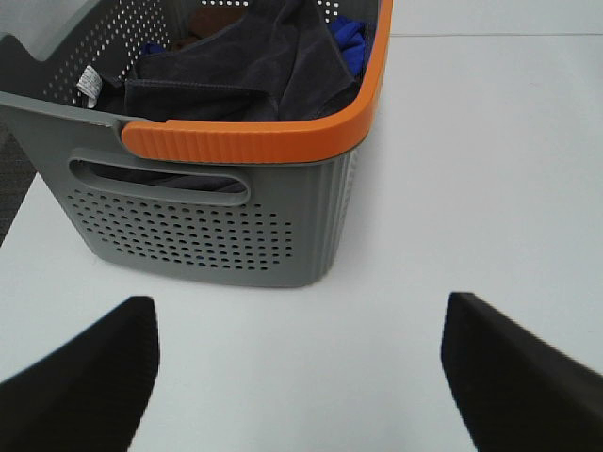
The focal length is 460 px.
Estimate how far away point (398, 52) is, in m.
0.678
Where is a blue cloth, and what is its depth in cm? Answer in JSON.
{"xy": [350, 42], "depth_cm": 51.5}
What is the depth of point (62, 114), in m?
0.267
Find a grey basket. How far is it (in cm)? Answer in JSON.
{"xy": [218, 236], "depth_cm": 34.8}
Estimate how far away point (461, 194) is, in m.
0.490
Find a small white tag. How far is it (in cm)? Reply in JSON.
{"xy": [89, 84], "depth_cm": 40.8}
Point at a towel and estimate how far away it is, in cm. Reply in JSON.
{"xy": [246, 66], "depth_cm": 53.8}
